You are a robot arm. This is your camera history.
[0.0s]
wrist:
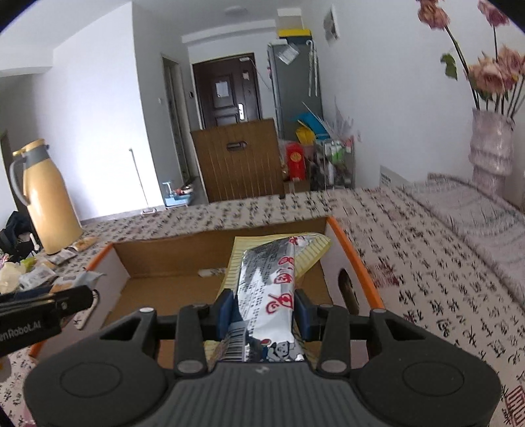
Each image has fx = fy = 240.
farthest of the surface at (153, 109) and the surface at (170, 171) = surface at (170, 171)
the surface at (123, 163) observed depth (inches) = 96.0
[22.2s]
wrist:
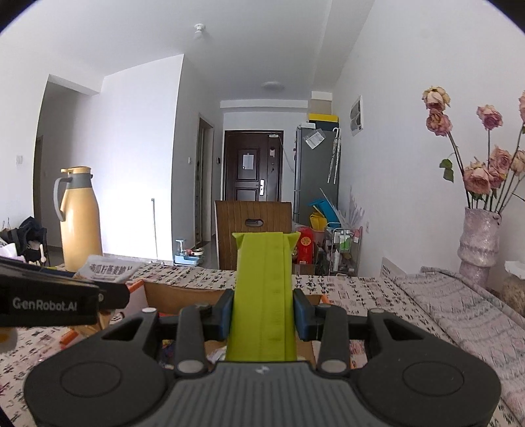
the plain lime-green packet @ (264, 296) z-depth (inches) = 5.1
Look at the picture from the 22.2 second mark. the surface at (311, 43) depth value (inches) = 81.7
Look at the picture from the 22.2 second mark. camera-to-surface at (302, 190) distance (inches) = 119.4
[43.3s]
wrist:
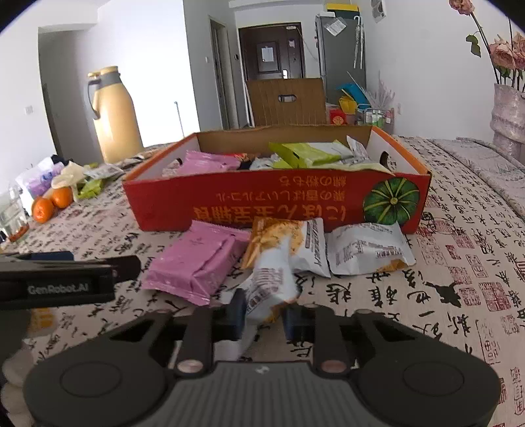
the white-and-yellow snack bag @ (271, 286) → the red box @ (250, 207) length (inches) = 5.3
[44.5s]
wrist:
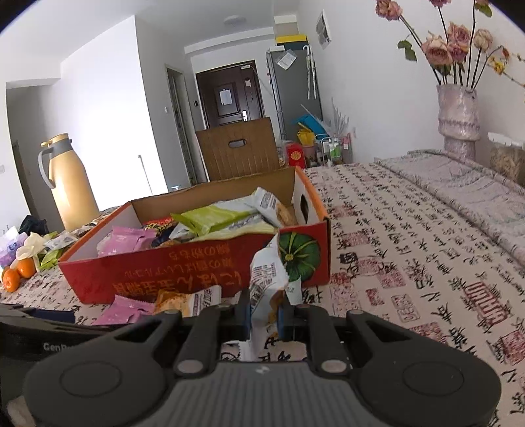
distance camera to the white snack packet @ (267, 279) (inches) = 4.7
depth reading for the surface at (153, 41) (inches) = 88.4
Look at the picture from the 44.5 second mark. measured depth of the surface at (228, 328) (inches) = 3.5
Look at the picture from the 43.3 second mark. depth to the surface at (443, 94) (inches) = 32.8
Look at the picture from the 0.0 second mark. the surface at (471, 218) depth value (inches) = 14.5
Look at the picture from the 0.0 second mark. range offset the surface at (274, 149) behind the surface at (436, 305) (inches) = 34.1
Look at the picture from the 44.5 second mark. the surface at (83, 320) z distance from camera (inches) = 9.2
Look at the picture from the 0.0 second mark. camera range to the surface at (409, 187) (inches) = 21.1
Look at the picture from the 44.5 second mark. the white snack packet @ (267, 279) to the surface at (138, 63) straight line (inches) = 123.5
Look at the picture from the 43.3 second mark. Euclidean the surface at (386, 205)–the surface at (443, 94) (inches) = 48.7
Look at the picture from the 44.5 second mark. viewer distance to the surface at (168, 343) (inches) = 2.8
